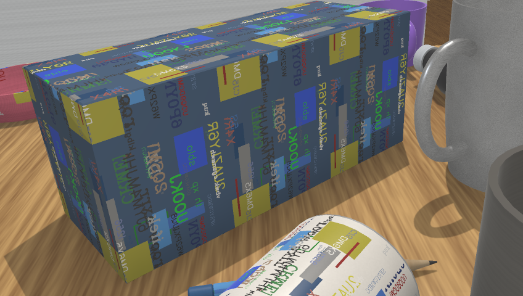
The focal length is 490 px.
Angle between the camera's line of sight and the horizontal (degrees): 26 deg
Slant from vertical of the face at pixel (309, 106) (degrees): 0 deg
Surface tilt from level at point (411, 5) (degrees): 88 deg
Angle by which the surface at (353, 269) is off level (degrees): 25 deg
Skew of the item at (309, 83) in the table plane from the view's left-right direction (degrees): 39 deg
